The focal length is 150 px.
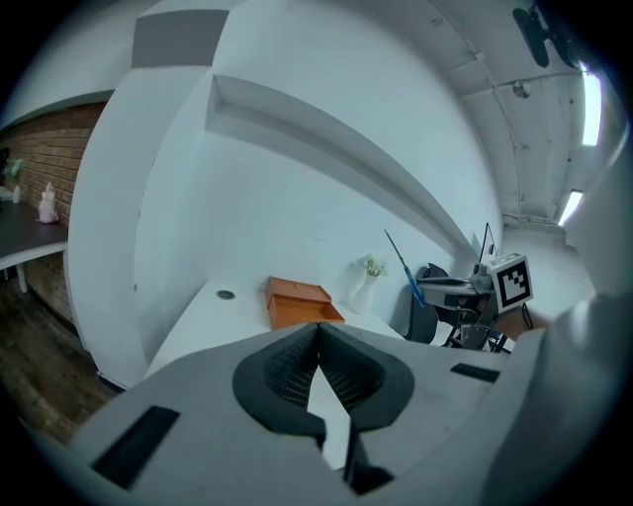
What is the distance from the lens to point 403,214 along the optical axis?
88.7 centimetres

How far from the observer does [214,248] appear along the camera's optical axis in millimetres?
541

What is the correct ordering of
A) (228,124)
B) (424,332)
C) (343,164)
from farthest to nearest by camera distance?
(424,332) > (343,164) > (228,124)

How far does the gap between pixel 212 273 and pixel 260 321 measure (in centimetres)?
31.6

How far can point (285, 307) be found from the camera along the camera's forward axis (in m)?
0.56

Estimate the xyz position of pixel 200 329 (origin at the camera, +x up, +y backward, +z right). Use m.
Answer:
(-0.200, -0.301, -0.302)

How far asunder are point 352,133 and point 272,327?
78.2 cm

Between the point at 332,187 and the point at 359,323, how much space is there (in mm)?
650

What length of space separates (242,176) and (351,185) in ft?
1.67

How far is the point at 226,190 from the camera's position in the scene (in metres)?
0.52

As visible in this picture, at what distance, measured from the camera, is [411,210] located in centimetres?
91.7

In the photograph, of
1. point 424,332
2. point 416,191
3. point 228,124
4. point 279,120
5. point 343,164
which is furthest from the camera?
point 424,332

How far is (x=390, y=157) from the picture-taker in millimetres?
583

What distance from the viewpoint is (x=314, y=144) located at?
1.983ft

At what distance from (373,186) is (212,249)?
2.795 ft

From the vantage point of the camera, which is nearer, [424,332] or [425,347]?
[425,347]

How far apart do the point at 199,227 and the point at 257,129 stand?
47.6cm

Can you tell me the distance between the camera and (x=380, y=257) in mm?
870

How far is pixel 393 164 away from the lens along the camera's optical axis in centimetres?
62.3

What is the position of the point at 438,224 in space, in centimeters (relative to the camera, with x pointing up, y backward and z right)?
(23.7, -108.8, 105.6)

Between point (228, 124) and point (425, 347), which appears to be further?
point (228, 124)

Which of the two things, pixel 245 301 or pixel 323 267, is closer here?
pixel 245 301

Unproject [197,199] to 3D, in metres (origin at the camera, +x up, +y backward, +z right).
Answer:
(0.209, -0.480, -0.476)
